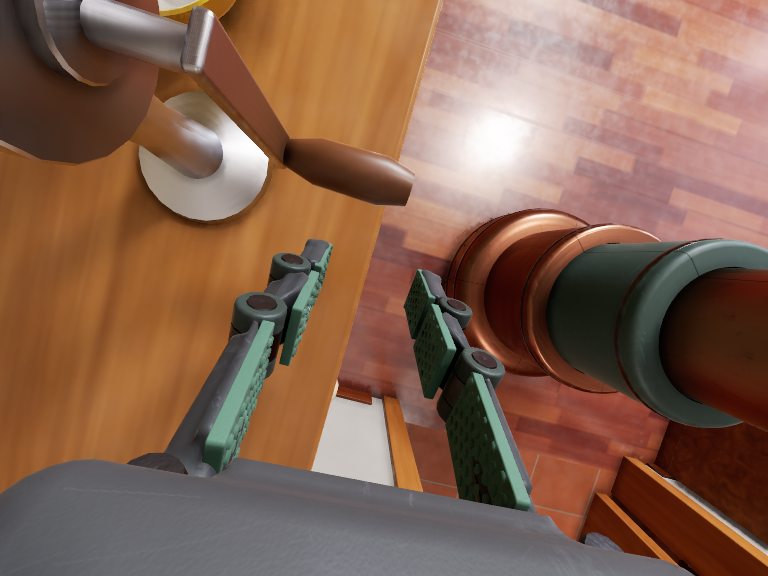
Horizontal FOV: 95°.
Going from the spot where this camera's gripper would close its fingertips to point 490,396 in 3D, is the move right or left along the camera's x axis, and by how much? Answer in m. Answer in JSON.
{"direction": "right", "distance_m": 0.039}

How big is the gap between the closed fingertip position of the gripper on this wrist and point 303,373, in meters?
0.169

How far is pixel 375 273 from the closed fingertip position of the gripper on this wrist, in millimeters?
1016

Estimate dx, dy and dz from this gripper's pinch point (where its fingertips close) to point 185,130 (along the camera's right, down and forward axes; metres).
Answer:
(-0.117, -0.101, 0.048)

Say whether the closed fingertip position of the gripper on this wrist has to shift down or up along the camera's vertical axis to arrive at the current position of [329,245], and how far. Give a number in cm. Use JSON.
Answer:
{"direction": "up", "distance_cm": 2.4}

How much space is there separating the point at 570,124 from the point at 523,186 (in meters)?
0.258

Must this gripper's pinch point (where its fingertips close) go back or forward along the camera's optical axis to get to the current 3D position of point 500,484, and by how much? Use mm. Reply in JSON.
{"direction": "back", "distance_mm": 90}

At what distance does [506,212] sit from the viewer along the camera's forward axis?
1.194 metres

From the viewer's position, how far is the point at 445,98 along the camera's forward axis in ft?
3.755

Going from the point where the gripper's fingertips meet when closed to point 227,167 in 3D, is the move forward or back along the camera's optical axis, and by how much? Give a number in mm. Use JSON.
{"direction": "forward", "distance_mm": 99}

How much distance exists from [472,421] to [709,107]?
1.691m

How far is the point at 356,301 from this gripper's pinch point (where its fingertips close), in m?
0.138

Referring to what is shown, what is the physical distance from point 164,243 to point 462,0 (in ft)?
4.221

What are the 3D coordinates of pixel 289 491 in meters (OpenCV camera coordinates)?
(-0.012, 0.026, 0.045)

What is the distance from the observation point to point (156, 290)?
293 mm

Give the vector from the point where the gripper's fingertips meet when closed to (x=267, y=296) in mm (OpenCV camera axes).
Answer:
(-30, 0, -58)

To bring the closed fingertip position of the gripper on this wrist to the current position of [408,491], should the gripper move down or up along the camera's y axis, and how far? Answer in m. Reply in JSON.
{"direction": "down", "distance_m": 0.029}

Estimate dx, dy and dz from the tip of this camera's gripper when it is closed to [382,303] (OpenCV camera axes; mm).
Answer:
(2, 50, 1026)

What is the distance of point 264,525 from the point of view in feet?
0.124

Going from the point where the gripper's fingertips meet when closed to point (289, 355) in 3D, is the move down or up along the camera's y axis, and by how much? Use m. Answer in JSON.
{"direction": "down", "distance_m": 0.021}
